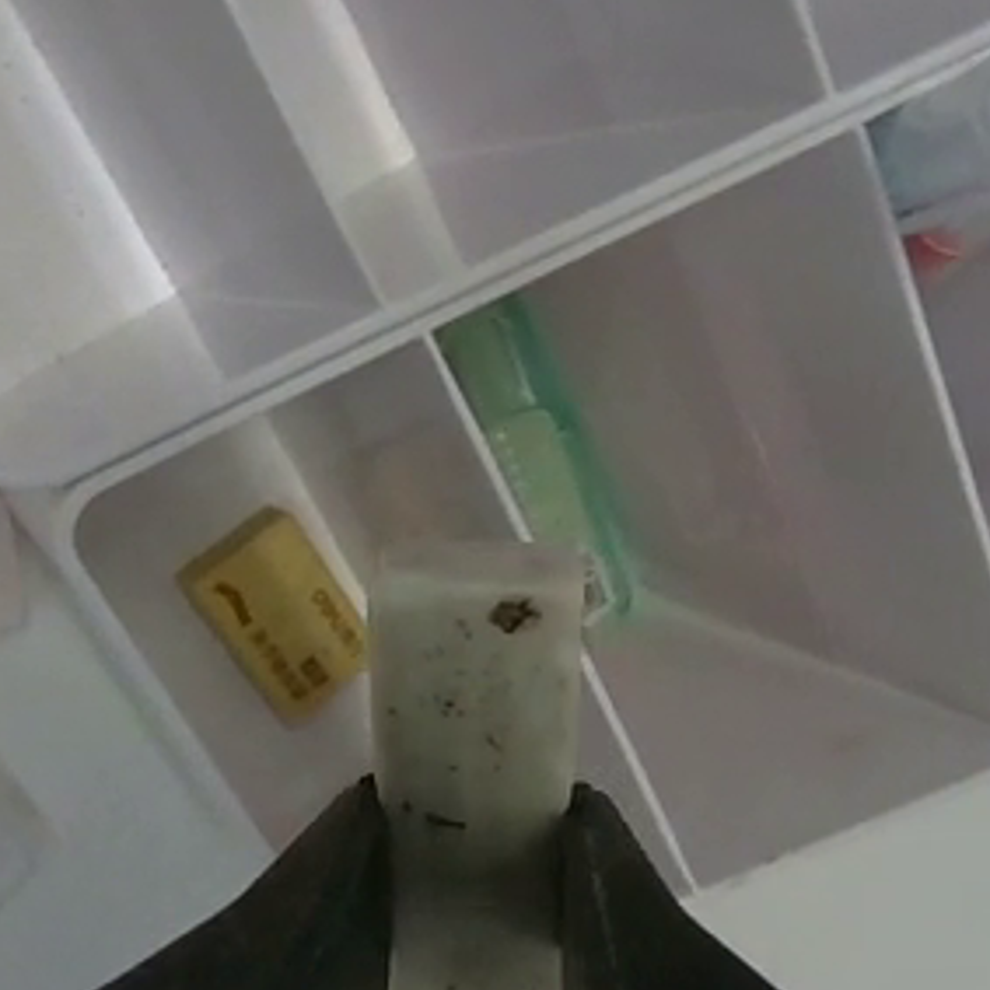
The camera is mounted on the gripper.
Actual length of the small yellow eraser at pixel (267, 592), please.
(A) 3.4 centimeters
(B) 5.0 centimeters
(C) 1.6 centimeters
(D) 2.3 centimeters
A

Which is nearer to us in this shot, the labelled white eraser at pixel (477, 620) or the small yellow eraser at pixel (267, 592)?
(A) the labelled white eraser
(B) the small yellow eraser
A

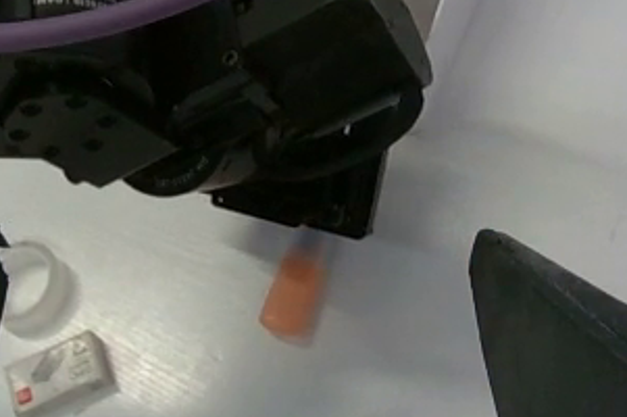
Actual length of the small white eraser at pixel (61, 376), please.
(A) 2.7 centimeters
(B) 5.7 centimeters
B

